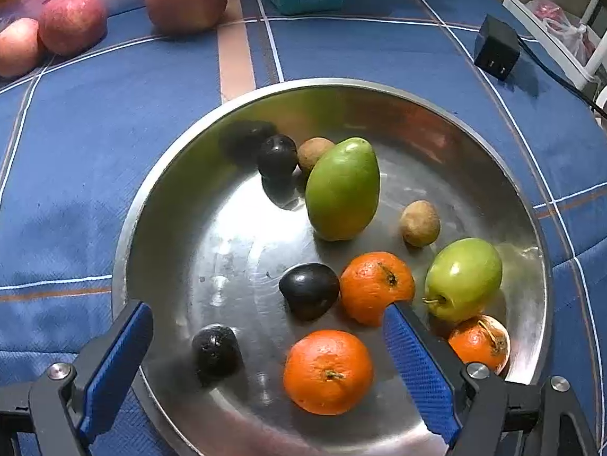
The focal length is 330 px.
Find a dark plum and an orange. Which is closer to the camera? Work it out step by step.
Dark plum: pixel (276, 154), depth ≈ 18.0 cm
Orange: pixel (479, 342), depth ≈ 12.3 cm
Comparison: 12.3 < 18.0
Closer: orange
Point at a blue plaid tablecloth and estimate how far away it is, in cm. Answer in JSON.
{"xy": [64, 149], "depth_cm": 21.3}
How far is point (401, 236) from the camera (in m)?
0.18
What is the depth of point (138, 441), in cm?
13.3
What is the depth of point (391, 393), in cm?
14.2
